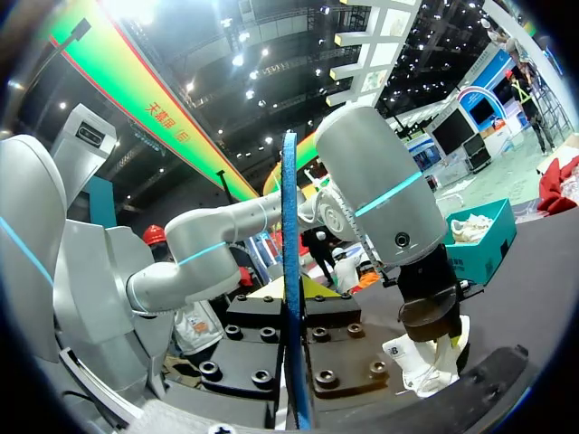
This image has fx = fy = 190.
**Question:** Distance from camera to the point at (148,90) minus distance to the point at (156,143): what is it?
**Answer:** roughly -1.44 m

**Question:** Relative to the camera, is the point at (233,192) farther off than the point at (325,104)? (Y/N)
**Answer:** Y

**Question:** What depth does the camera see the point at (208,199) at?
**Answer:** roughly 7.51 m

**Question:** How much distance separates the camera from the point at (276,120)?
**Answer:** roughly 6.73 m

